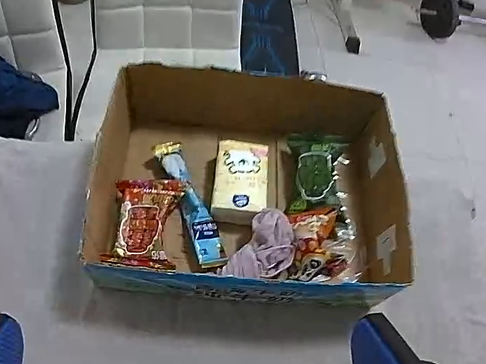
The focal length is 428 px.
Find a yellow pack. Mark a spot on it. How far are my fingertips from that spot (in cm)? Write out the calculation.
Where the fingertips would meet: pixel (185, 305), depth ≈ 13.1 cm
Yellow pack: pixel (244, 174), depth ≈ 49.9 cm
Ahead = object depth − fingertip depth = 49.9 − 13.1 = 36.8 cm
Right of the fingertips ≈ 6.8 cm
Down from the fingertips ≈ -5.8 cm
Distance = √(ahead² + right² + down²) = √(36.8² + 6.8² + (-5.8)²) = 37.9 cm
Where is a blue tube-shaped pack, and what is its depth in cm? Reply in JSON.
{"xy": [196, 209], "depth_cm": 49.5}
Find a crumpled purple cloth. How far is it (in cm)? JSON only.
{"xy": [265, 254], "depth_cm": 44.8}
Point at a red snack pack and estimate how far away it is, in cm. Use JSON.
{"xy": [143, 223], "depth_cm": 48.2}
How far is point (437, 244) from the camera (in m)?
0.53
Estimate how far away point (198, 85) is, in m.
0.52
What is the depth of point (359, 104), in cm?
51.4
